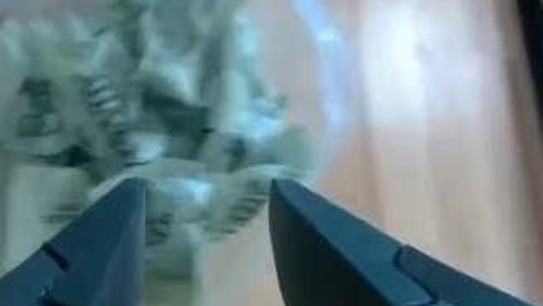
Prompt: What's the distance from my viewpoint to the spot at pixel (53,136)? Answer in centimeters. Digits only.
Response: 12.7

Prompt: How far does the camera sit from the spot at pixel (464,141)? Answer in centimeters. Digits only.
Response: 29.4

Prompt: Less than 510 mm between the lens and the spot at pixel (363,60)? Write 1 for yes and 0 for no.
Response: 1

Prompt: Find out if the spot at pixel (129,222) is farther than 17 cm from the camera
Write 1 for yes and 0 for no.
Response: 0

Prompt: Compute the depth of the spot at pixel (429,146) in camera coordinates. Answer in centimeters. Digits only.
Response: 27.7

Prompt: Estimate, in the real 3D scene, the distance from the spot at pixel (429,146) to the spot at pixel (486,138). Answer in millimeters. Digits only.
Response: 45

